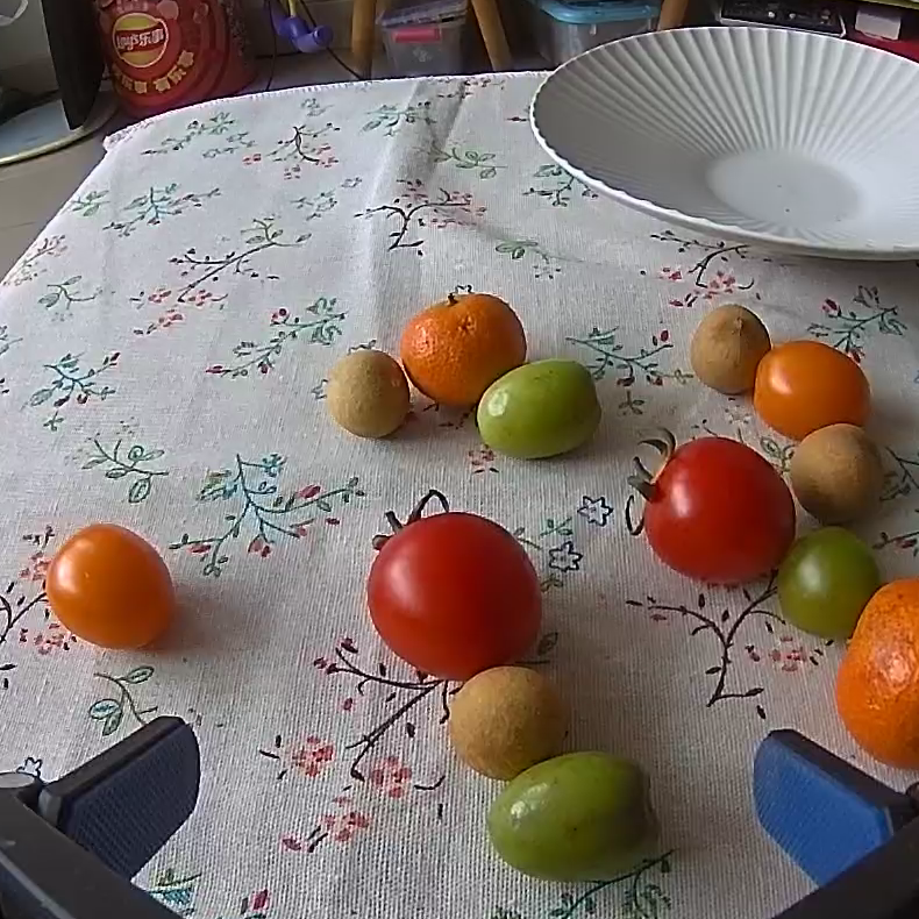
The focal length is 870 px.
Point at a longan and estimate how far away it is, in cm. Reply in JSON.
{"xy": [506, 720], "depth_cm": 17.9}
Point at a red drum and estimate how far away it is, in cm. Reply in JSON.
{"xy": [161, 22], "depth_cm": 111.3}
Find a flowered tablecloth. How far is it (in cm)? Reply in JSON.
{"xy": [225, 284], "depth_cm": 32.6}
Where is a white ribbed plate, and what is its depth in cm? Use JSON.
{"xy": [789, 158], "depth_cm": 34.5}
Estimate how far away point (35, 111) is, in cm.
131.3
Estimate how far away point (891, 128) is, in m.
0.33
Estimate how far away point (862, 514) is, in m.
0.22
